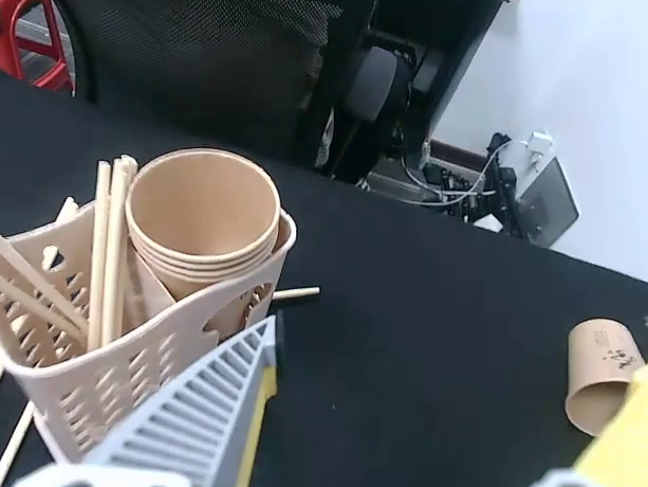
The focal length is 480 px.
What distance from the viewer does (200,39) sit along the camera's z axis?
21.73 inches

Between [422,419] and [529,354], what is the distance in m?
0.140

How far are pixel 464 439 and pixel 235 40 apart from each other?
0.473 m

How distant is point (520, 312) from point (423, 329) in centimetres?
11.6

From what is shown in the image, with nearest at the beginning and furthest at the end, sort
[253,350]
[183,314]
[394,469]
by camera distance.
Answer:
[253,350]
[183,314]
[394,469]

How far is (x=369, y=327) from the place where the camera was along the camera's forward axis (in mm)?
431

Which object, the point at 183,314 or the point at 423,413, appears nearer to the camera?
the point at 183,314

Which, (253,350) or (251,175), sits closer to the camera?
(253,350)

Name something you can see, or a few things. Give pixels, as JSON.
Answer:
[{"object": "black mesh chair", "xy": [196, 67]}, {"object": "white wall", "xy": [587, 88]}]

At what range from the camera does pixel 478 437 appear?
392mm

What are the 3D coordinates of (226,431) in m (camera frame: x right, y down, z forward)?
(-0.018, 0.035, 0.091)

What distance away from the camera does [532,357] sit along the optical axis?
45.9 cm

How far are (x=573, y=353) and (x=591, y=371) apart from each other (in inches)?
1.62

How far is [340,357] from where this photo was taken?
1.327 feet

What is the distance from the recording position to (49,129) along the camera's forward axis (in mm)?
471

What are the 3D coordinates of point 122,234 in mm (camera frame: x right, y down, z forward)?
(-103, -5, 242)

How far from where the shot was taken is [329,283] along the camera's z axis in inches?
17.68

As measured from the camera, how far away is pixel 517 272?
0.527 meters
